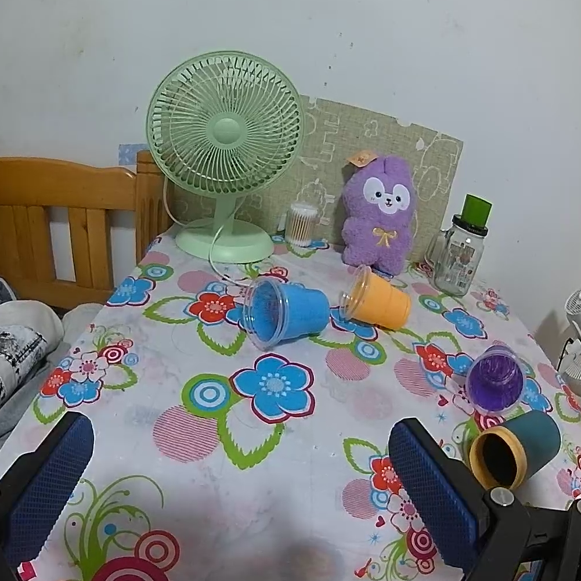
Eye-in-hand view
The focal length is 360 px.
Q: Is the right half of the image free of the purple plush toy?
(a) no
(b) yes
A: (a) no
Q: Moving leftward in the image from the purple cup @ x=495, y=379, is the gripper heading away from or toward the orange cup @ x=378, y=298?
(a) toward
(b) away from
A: (a) toward
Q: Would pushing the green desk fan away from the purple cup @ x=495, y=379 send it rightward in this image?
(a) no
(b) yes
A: (a) no
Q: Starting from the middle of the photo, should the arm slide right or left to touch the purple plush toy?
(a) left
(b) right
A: (b) right
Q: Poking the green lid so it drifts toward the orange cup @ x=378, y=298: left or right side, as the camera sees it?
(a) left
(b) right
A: (b) right
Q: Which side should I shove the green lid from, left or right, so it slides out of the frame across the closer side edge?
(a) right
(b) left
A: (b) left
